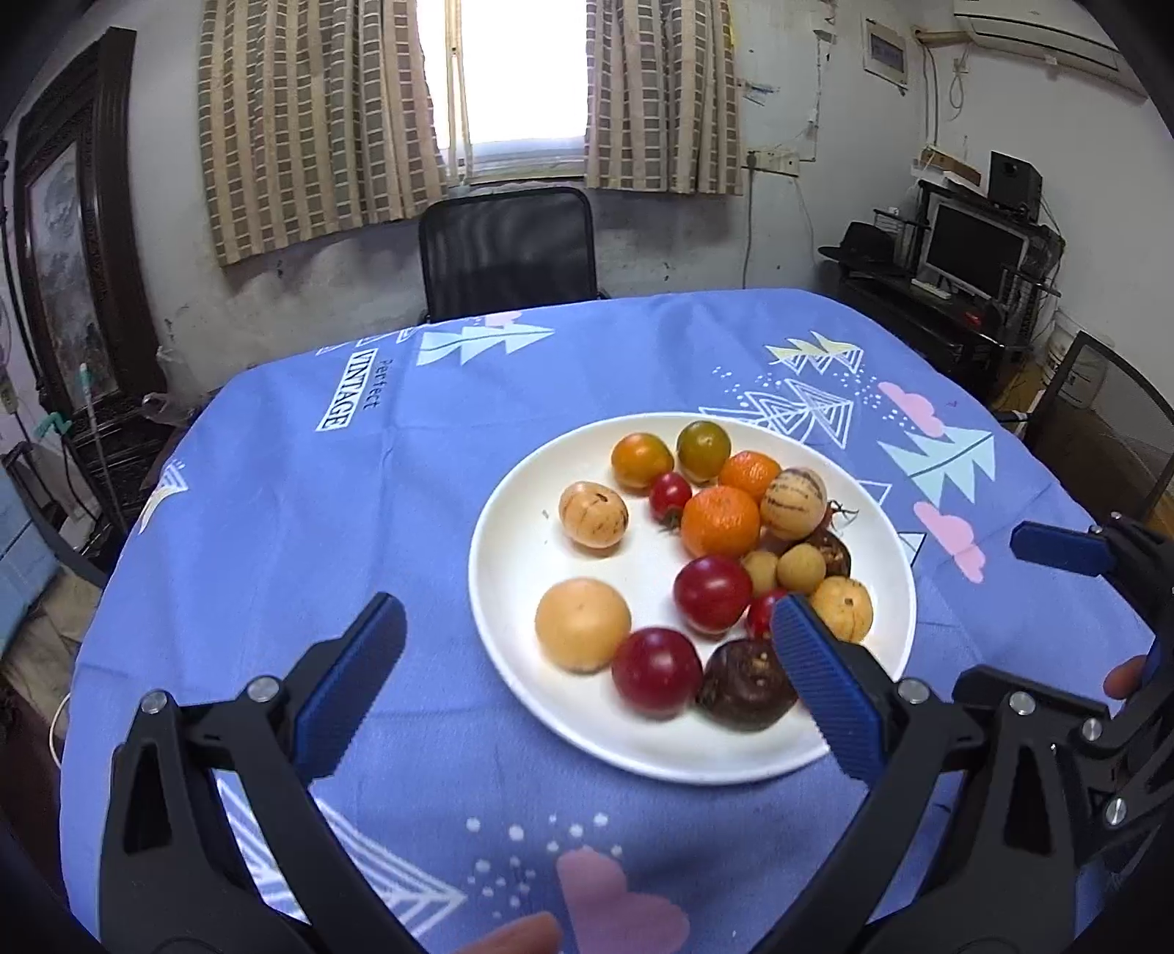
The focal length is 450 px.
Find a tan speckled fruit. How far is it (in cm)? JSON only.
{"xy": [593, 514], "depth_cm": 25.1}
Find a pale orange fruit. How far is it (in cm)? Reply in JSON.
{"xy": [583, 624], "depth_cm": 19.6}
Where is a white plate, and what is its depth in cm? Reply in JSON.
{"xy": [530, 557], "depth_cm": 25.9}
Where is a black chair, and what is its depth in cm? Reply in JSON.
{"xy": [506, 242], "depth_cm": 98.4}
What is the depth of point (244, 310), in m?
1.019
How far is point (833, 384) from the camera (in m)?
0.421
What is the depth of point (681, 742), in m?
0.171
